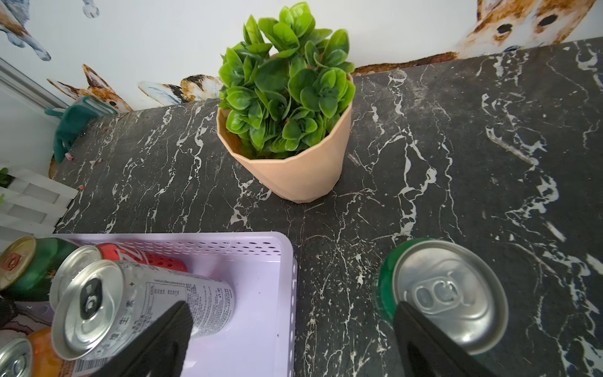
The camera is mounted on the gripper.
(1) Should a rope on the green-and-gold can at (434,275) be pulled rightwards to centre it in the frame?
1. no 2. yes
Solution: 1. no
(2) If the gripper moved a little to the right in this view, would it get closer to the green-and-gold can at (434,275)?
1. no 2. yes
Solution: 2. yes
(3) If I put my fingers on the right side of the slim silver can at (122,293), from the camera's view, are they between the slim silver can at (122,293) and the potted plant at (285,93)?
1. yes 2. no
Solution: 1. yes
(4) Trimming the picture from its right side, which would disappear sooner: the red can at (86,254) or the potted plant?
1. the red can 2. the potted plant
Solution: 2. the potted plant
